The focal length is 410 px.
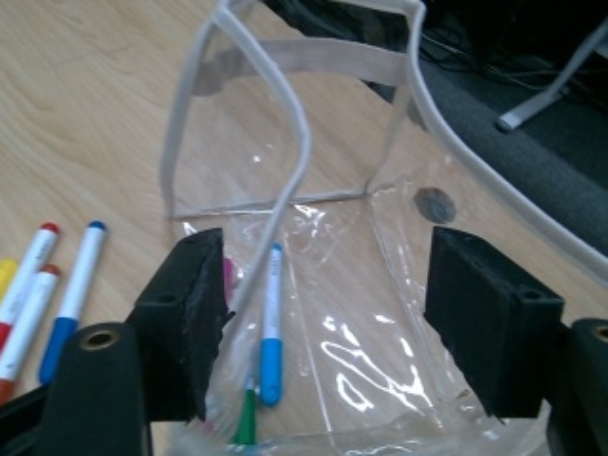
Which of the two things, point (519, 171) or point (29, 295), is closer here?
point (29, 295)

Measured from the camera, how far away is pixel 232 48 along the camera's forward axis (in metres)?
0.245

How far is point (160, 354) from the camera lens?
0.229 ft

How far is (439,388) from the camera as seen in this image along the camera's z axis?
1.100ft

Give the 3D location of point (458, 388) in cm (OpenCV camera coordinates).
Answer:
(12.6, 13.1, 33.8)

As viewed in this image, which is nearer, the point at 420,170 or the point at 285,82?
the point at 285,82

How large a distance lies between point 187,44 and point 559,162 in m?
1.505

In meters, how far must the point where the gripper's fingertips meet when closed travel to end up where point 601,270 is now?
0.118

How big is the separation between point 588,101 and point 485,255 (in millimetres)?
2128

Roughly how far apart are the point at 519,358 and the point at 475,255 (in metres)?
0.022

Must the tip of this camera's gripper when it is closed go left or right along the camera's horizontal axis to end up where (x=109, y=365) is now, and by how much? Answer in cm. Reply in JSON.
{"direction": "left", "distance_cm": 3.3}

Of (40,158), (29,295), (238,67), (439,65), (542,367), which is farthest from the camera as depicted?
(439,65)

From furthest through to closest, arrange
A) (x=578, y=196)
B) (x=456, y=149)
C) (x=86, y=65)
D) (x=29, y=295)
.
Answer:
(x=578, y=196), (x=86, y=65), (x=29, y=295), (x=456, y=149)

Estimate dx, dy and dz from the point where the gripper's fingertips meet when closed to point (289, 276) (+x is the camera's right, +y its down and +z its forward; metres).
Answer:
(-0.018, 0.034, 0.253)

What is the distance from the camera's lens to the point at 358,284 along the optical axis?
37.5 centimetres

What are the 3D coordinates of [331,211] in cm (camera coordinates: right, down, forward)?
(2.7, -1.6, 41.4)

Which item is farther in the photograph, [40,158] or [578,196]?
[578,196]

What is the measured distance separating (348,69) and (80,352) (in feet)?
0.969

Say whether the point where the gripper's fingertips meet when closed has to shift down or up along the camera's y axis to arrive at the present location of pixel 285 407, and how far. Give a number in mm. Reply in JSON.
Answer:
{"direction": "down", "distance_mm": 125}

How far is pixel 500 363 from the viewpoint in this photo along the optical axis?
0.073 meters

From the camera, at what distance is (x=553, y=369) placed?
2.80 inches

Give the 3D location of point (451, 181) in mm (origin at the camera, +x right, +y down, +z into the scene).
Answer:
(166, -53, 472)

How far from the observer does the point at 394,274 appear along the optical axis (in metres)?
0.388

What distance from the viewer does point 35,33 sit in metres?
0.479

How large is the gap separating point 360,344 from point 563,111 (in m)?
1.843

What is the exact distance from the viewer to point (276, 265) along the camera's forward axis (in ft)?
1.164

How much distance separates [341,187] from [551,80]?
183.9cm
